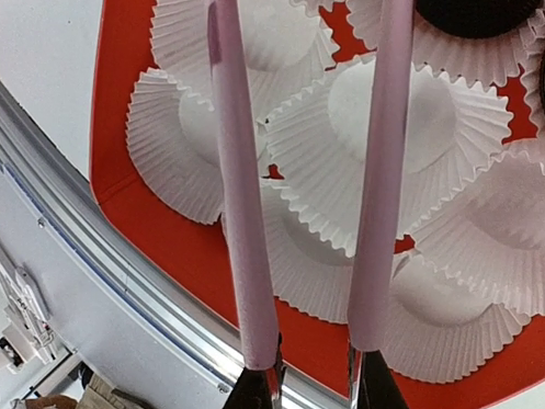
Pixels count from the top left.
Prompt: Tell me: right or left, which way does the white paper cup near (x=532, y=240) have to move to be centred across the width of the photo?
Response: left

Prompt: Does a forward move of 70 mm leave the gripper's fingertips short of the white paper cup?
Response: no

